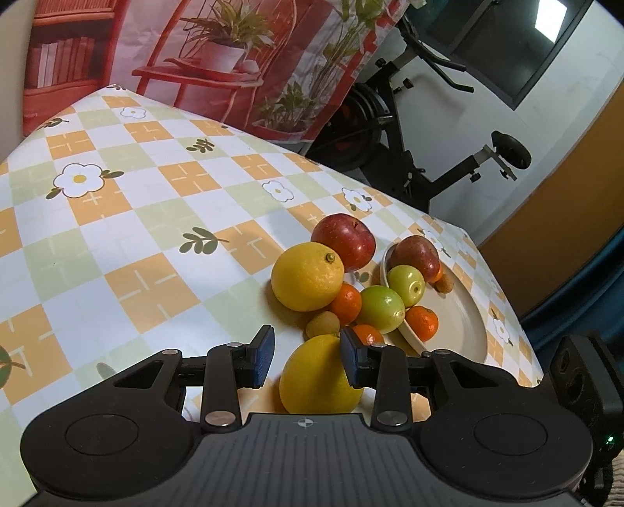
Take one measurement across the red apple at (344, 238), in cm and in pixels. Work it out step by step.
Actual size: about 6.2 cm
Edges: (322, 218), (369, 261)
Apparent size = sqrt((369 - 322)^2 + (261 - 218)^2) = 64 px
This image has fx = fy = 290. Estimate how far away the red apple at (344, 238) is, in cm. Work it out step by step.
Depth = focal length * actual size / apparent size = 290 * 6.2 / 64 = 28.1 cm
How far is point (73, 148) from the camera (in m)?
0.226
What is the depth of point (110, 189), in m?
0.225
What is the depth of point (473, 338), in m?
0.348
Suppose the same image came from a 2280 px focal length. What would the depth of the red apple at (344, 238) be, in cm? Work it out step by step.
Depth = focal length * actual size / apparent size = 2280 * 6.2 / 64 = 220.9 cm
